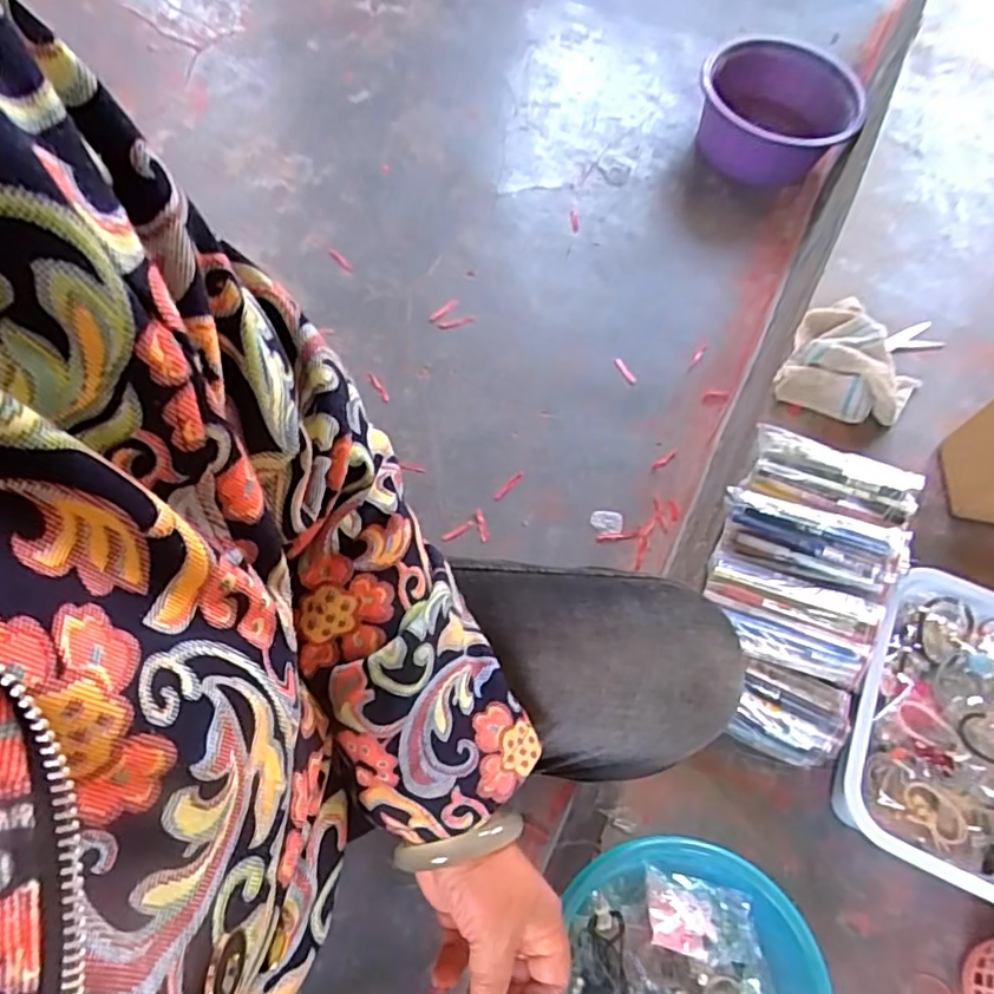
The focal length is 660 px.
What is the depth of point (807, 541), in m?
0.640
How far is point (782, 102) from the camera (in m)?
1.122
